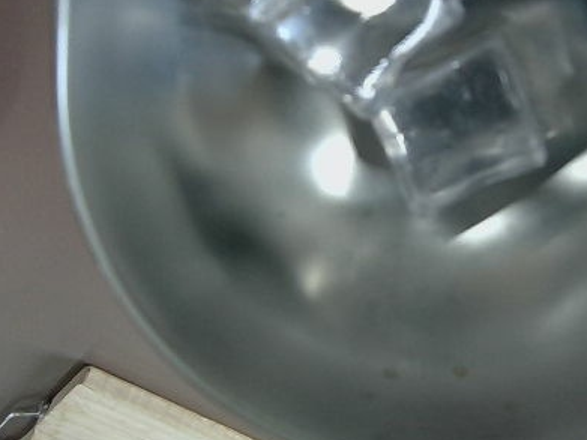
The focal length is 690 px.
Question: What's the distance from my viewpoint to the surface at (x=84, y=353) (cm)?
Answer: 49

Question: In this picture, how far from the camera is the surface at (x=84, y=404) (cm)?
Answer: 50

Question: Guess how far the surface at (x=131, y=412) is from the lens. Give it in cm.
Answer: 51

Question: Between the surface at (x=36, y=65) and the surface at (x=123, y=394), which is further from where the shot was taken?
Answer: surface at (x=123, y=394)

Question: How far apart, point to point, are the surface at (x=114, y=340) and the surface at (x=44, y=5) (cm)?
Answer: 24

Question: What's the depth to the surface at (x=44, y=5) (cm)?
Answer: 32

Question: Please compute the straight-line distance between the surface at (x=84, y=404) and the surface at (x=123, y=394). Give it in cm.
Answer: 3

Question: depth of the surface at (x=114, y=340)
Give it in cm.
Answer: 48

